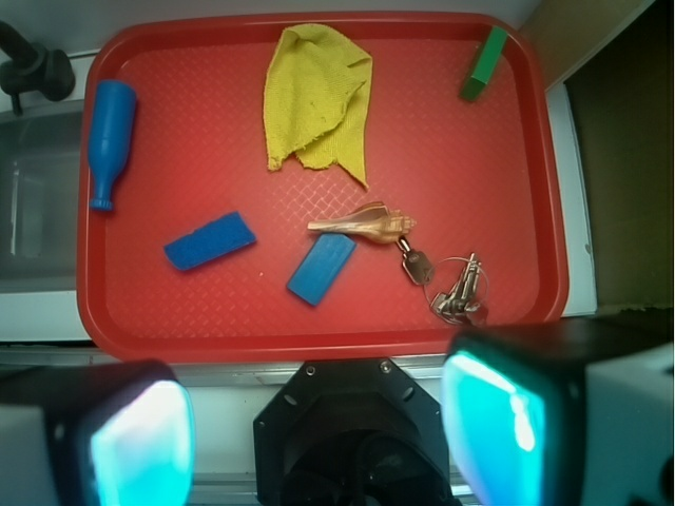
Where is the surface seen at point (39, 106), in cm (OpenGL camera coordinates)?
(-26.1, 14.1, -29.8)

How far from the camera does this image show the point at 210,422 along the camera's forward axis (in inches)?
11.02

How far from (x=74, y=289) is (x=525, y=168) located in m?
0.40

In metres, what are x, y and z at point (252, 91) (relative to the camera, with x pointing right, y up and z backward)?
(-0.058, 0.142, -0.292)

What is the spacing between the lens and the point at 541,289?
28.1 centimetres

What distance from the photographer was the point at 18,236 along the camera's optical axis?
0.29m

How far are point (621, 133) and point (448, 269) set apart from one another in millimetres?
179

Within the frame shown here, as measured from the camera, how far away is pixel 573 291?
0.29 m

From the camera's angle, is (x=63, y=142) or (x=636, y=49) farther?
(x=63, y=142)

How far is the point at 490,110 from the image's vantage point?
29.3 centimetres

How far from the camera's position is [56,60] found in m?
0.28

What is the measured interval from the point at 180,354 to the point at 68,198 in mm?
173

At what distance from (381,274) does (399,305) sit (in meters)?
0.03

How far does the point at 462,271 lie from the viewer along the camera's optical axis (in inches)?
11.06

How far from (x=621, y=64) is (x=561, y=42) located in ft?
0.17

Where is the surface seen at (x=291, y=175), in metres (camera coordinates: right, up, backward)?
(-0.024, 0.068, -0.287)

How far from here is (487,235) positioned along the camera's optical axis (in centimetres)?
28.4

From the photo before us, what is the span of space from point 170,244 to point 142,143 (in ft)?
0.31

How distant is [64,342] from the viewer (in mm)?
284
